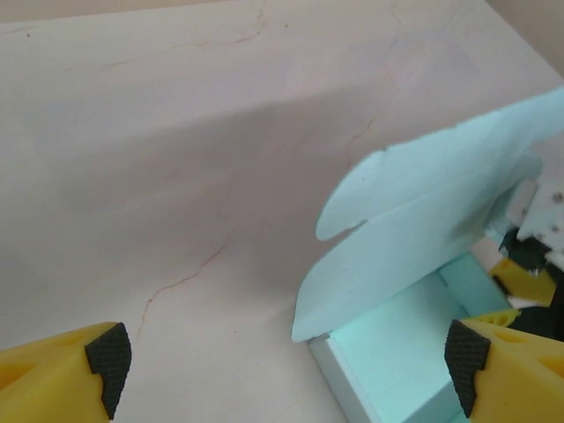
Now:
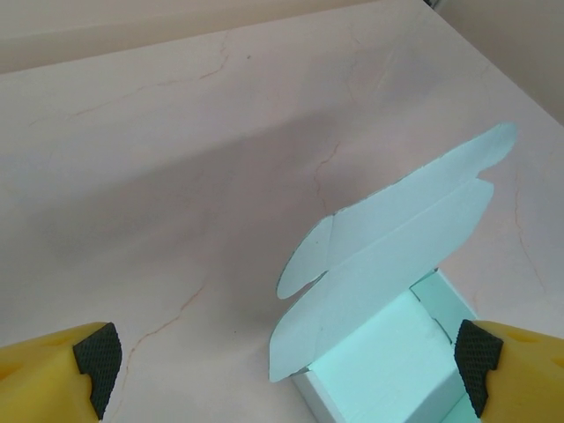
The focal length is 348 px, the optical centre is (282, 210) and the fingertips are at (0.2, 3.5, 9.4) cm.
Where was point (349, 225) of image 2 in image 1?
[398, 167]
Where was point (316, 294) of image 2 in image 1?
[352, 247]
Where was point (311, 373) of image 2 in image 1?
[332, 340]
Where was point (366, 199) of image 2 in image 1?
[419, 139]
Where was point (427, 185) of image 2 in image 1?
[482, 142]
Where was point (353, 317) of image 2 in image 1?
[382, 286]
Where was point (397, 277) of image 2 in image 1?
[432, 250]
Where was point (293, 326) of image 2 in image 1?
[323, 279]
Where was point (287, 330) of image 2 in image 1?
[317, 281]
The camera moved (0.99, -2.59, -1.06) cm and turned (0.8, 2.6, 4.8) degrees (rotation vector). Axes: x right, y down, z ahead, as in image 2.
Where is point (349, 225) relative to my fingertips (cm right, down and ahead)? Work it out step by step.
In image 1: (398, 167)
Lens distortion: small
Corrected for the turn = (398, 167) rotated by (-0.8, -2.6, -4.8) degrees = (377, 164)
Parallax in y = 164 - 225 = -61 px
Pixels from centre = 164 - 210 = -46 px
Depth = (focal length * move down - pixels from centre * move ahead) / parallax = (348 * (-2.59) - (-46) * (-1.06)) / (-61) = (-901.32 - 48.76) / (-61) = -950.08 / (-61) = 15.6 cm
Right of the camera = (x - centre x) * depth / focal length = (349 - 282) * 15.6 / 348 = 3.0 cm
Down from the camera = (y - centre y) * depth / focal length = (225 - 210) * 15.6 / 348 = 0.7 cm
Offset = (right, down, depth) - fingertips = (3.0, 0.7, 15.6) - (0.2, 3.5, 9.4) = (2.8, -2.8, 6.2) cm
Would the fingertips close on that exact spot? no
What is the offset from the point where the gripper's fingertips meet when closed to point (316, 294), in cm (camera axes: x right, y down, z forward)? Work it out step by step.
In image 1: (352, 247)
Lens distortion: small
Corrected for the turn = (352, 247) rotated by (-0.8, -2.6, -4.8) degrees = (339, 246)
Parallax in y = 246 - 294 = -48 px
Pixels from centre = 246 - 210 = 36 px
Depth = (focal length * move down - pixels from centre * move ahead) / parallax = (348 * (-2.59) - 36 * (-1.06)) / (-48) = (-901.32 - (-38.16)) / (-48) = -863.16 / (-48) = 18.0 cm
Right of the camera = (x - centre x) * depth / focal length = (316 - 282) * 18.0 / 348 = 1.8 cm
Down from the camera = (y - centre y) * depth / focal length = (294 - 210) * 18.0 / 348 = 4.3 cm
Offset = (right, down, depth) - fingertips = (1.8, 4.3, 18.0) - (0.2, 3.5, 9.4) = (1.6, 0.8, 8.6) cm
Would the fingertips close on that exact spot? no
